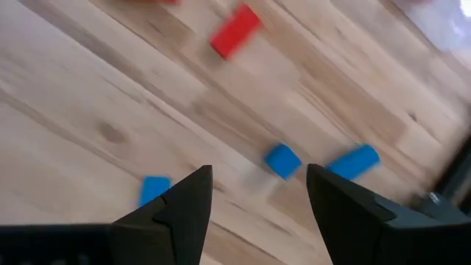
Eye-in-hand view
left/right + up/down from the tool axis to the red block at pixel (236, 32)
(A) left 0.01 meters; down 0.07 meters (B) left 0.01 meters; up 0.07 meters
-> (B) left 0.01 meters; up 0.07 meters
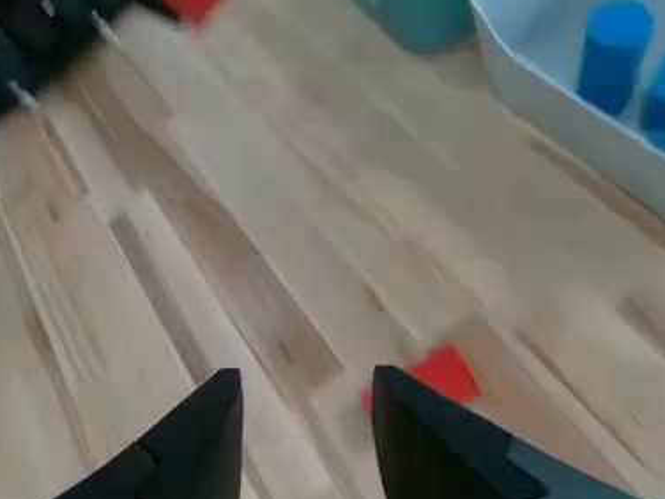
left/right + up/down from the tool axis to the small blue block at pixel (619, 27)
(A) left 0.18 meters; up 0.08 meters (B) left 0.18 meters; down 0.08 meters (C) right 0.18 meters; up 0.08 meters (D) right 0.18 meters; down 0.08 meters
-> (C) right 0.18 meters; up 0.08 meters
